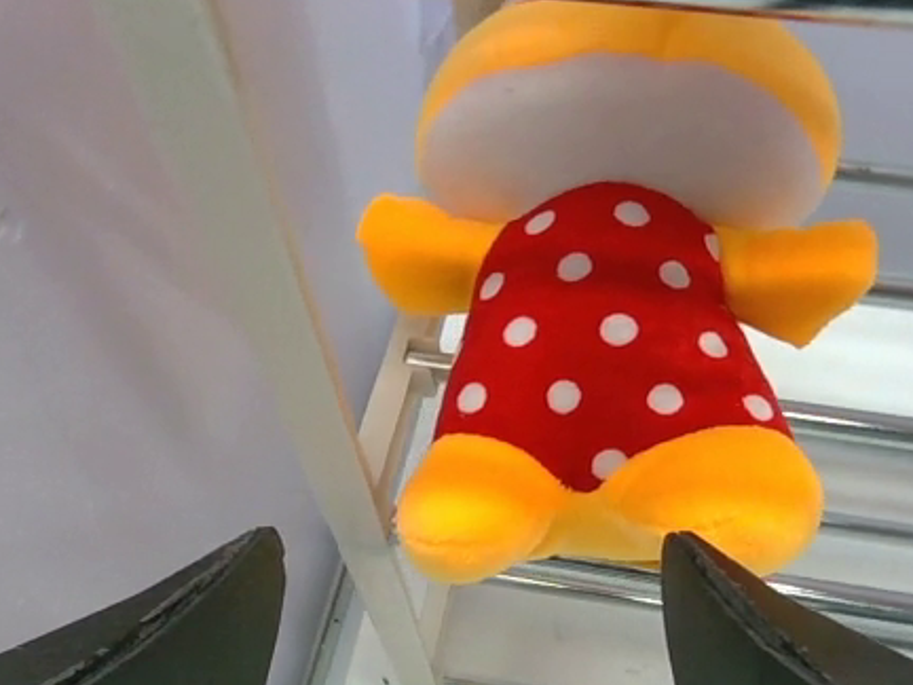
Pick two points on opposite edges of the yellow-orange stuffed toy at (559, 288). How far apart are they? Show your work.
True size ~ 12.7 cm
Edge pixels: (387, 295), (871, 278)
Size in the image = sqrt((871 - 387)**2 + (295 - 278)**2) = 484 px
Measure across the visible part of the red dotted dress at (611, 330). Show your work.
True size ~ 6.8 cm
Edge pixels: (450, 377), (723, 299)
Size in the image = sqrt((723 - 450)**2 + (377 - 299)**2) = 284 px
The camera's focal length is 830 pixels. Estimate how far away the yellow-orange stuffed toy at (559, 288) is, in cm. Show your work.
Depth = focal length * true size / size in the image = 830 * 12.7 / 484 = 21.8 cm
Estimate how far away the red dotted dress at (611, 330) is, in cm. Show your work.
Depth = focal length * true size / size in the image = 830 * 6.8 / 284 = 19.9 cm
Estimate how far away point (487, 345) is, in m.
0.201
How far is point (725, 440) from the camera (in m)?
0.175
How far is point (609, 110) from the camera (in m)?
0.204
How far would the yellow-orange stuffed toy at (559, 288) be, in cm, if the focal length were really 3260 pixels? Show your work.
Depth = focal length * true size / size in the image = 3260 * 12.7 / 484 = 85.5 cm
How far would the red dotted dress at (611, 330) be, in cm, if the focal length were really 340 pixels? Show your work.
Depth = focal length * true size / size in the image = 340 * 6.8 / 284 = 8.1 cm
